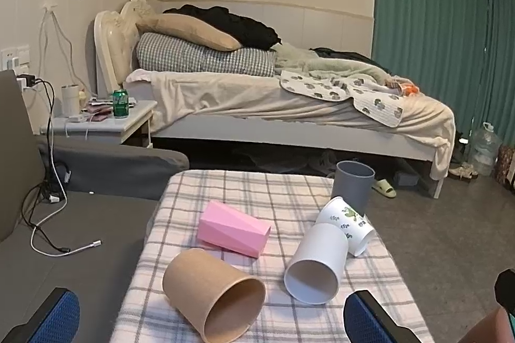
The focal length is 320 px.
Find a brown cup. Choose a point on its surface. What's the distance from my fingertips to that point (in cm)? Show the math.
Where the fingertips would meet: at (209, 284), depth: about 13.1 cm
Brown cup: at (215, 296), depth: about 29.7 cm
Ahead = object depth - fingertip depth = 29.7 - 13.1 = 16.6 cm
Right of the fingertips: about 0.5 cm
Down from the fingertips: about 5.7 cm
Total distance = sqrt(ahead^2 + right^2 + down^2) = sqrt(16.6^2 + 0.5^2 + 5.7^2) = 17.6 cm
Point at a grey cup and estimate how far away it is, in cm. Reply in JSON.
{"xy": [354, 178], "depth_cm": 50.4}
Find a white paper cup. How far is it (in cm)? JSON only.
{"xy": [314, 272], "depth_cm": 39.3}
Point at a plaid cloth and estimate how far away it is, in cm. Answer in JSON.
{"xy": [159, 52], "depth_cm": 175.1}
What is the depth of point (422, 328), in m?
0.332
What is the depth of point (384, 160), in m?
2.009
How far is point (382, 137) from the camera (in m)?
1.606
